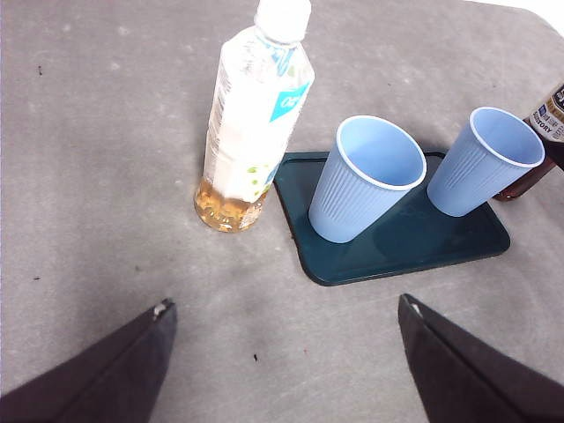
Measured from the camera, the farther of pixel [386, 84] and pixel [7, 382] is pixel [386, 84].
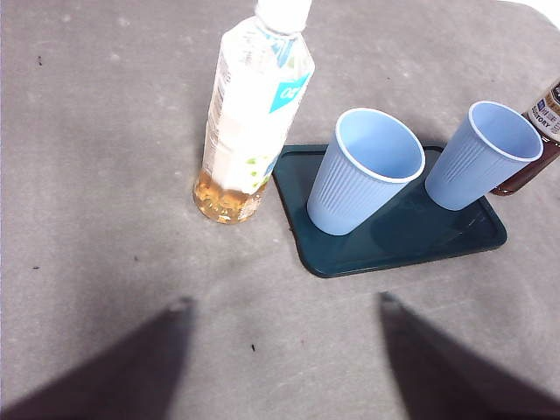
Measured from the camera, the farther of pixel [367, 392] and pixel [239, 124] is pixel [367, 392].
